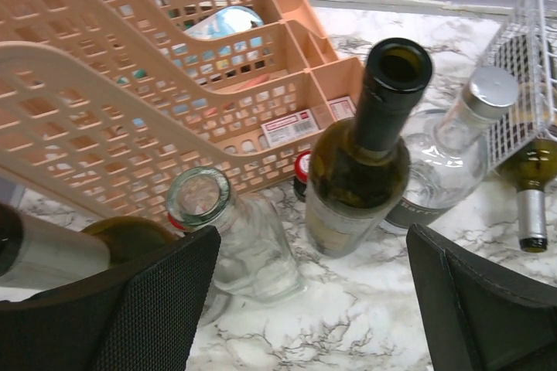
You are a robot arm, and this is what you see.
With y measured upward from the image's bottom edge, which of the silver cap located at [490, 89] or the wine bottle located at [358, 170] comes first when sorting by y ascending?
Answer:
The wine bottle
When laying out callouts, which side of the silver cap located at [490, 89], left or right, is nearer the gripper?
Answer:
Left
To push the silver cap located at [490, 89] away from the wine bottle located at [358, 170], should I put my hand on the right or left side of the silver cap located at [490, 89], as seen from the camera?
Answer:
Left
